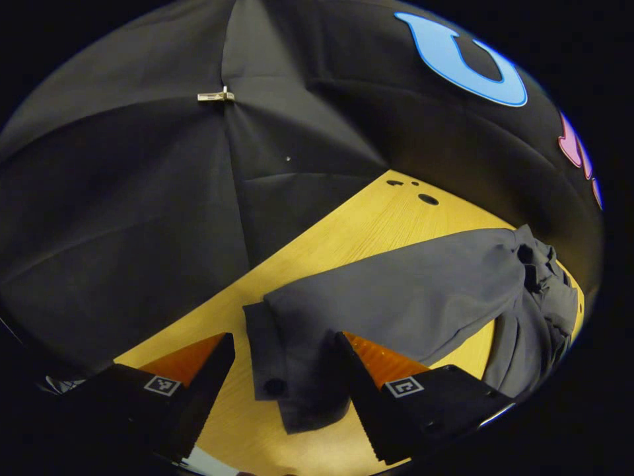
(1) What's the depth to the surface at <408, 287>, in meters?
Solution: approximately 0.221 meters
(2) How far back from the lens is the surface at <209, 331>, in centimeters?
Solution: approximately 15.9 centimeters
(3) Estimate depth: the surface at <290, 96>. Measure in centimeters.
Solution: approximately 45.3 centimeters
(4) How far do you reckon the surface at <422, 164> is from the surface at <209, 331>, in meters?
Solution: approximately 0.629 meters
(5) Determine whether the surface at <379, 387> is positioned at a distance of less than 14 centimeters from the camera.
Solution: yes
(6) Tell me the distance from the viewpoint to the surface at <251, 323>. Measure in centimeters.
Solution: approximately 17.1 centimeters
